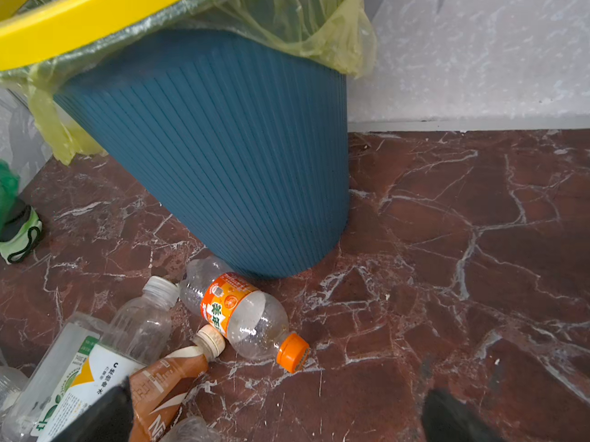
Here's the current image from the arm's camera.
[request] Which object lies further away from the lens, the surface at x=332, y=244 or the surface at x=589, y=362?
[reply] the surface at x=332, y=244
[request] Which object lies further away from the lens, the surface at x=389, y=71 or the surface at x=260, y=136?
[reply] the surface at x=389, y=71
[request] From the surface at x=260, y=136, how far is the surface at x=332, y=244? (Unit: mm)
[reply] 197mm
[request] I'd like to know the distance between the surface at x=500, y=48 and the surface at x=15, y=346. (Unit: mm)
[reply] 738mm
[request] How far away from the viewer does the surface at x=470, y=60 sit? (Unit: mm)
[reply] 407mm
